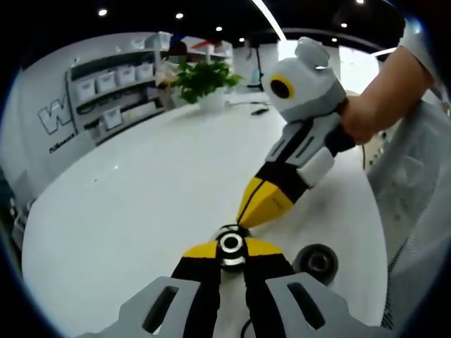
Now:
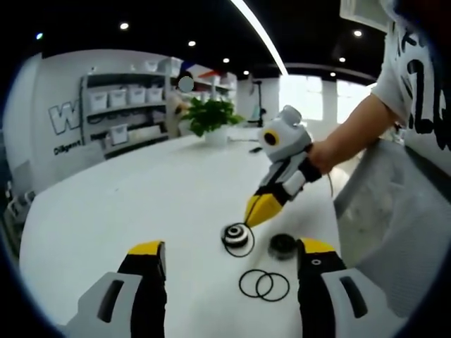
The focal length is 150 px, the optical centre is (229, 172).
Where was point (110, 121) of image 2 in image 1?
[102, 107]
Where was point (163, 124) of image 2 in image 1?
[158, 100]
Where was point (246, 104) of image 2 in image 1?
[244, 69]
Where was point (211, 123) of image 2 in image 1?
[204, 87]
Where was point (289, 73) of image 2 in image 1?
[287, 38]
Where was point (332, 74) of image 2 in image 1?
[334, 39]
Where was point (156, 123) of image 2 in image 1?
[151, 100]
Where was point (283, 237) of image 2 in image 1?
[316, 254]
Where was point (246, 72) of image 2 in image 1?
[241, 39]
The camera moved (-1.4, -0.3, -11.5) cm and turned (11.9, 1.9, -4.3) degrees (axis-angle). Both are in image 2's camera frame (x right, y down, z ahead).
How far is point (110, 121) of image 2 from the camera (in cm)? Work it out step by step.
In image 1: (102, 107)
Lens distortion: too large to triangulate
Depth ≈ 183.6 cm
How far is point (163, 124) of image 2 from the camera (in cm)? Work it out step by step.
In image 1: (158, 100)
Lens distortion: too large to triangulate
Depth ≈ 266.3 cm
